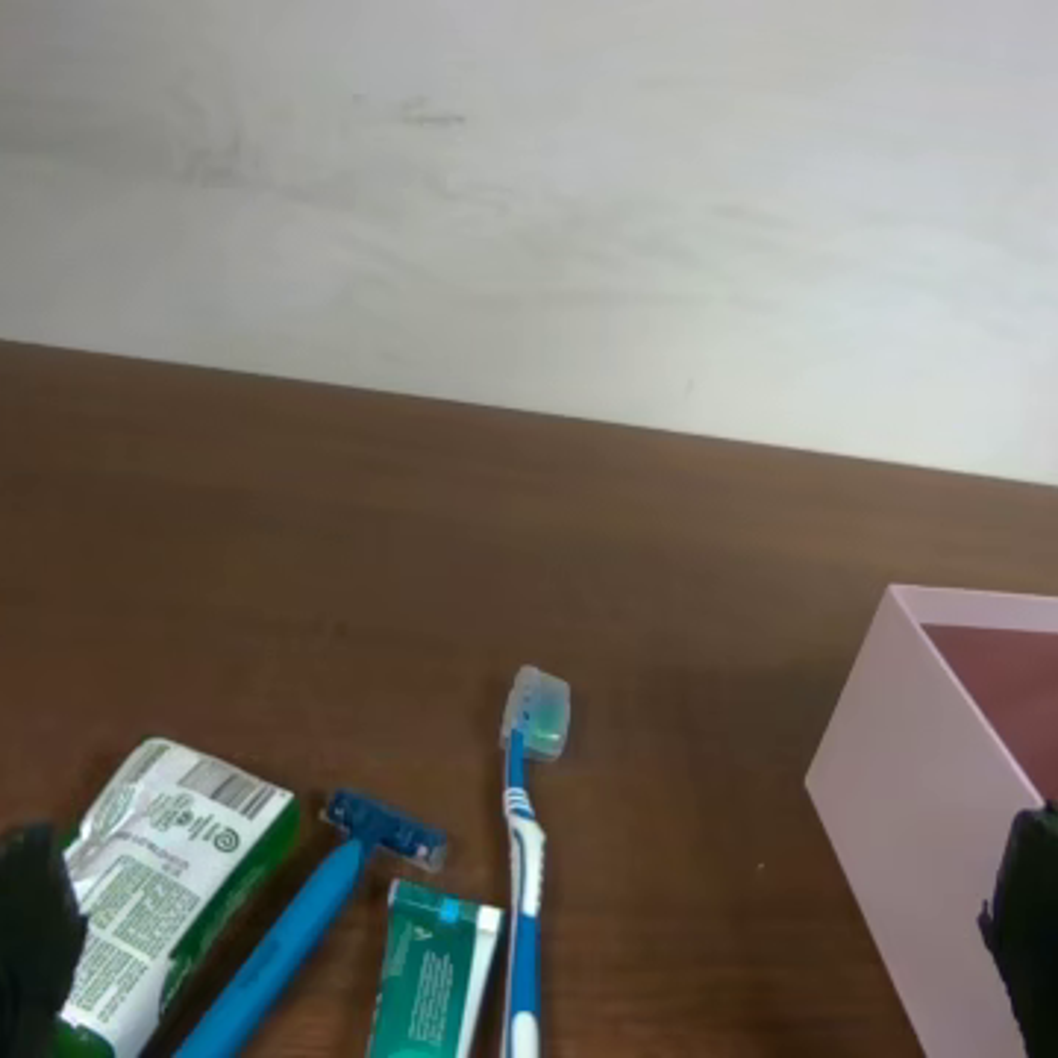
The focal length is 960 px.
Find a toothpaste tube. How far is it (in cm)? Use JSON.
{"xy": [445, 930], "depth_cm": 27.1}
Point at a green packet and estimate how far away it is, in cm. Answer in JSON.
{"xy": [177, 847], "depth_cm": 25.4}
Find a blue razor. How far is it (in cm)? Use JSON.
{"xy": [374, 824], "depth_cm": 30.0}
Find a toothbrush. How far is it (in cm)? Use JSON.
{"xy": [536, 700], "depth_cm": 36.0}
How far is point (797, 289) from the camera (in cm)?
59.6
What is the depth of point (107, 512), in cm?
44.6
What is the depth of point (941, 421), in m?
0.645
